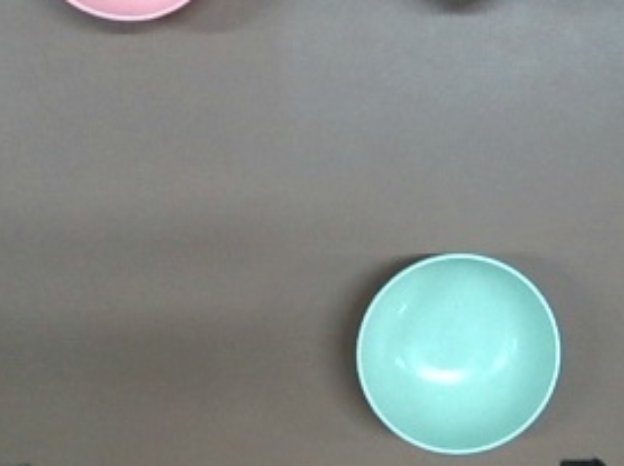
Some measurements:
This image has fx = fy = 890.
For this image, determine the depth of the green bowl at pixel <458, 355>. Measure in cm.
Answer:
62.1 cm.
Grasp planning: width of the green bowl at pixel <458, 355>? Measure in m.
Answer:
0.136 m.
